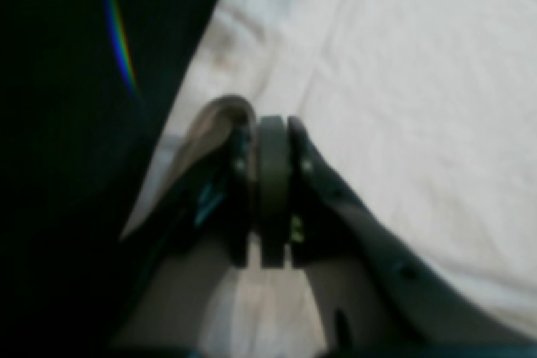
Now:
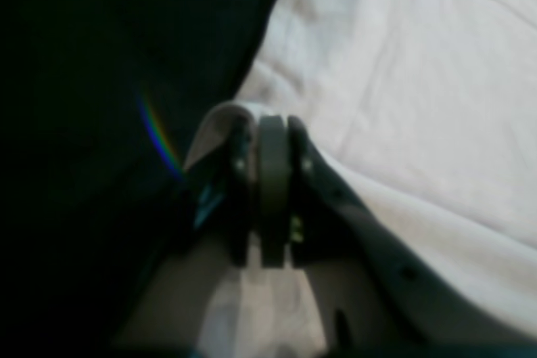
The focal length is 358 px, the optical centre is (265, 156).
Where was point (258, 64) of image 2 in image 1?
[218, 13]
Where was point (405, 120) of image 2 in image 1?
[368, 66]
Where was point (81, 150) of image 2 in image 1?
[45, 98]
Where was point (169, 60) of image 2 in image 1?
[128, 11]
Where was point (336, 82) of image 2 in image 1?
[297, 30]
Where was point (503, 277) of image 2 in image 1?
[469, 212]
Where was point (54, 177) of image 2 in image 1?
[21, 124]
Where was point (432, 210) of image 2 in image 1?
[396, 151]
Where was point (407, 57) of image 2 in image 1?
[368, 5]
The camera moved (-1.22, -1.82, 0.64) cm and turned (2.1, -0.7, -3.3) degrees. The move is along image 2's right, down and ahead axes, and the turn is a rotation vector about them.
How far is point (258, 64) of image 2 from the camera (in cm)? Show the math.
Same point in image 1: (218, 13)
Lens distortion: small
Corrected for the turn = (218, 13) rotated by (-2.1, 0.7, 3.3) degrees = (231, 26)
Parallax in y = 26 - 64 = -38 px
Pixels from centre = 26 - 156 = -130 px
Depth = (focal length × move down - pixels from centre × move ahead) / parallax = (358 × (-1.82) - (-130) × 0.64) / (-38) = (-651.56 - (-83.2)) / (-38) = -568.36 / (-38) = 15.0 cm
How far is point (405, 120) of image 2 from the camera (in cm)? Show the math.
Same point in image 1: (368, 66)
Lens distortion: small
Corrected for the turn = (368, 66) rotated by (-2.1, 0.7, 3.3) degrees = (377, 86)
Parallax in y = 86 - 120 = -34 px
Pixels from centre = 86 - 156 = -70 px
Depth = (focal length × move down - pixels from centre × move ahead) / parallax = (358 × (-1.82) - (-70) × 0.64) / (-34) = (-651.56 - (-44.8)) / (-34) = -606.76 / (-34) = 17.8 cm
